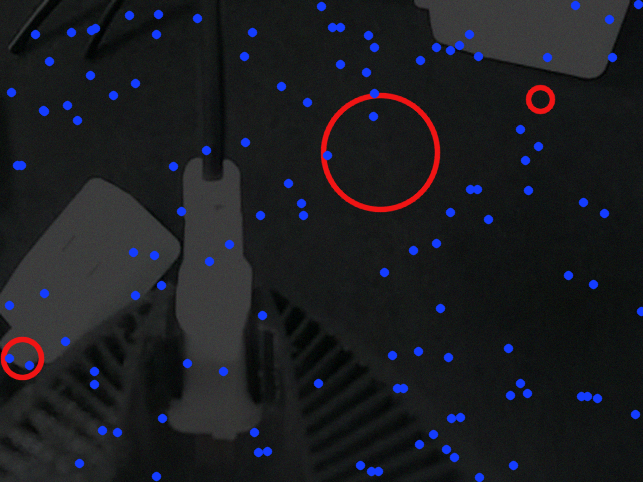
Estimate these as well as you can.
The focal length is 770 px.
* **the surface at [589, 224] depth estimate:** 7.5 in
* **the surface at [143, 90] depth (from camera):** 9.6 in
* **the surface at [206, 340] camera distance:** 4.7 in
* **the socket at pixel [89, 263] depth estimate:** 8.1 in
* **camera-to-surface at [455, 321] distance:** 7.6 in
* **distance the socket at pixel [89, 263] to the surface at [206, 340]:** 3.8 in
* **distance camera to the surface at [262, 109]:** 9.0 in
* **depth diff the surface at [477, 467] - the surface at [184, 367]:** -1.2 in
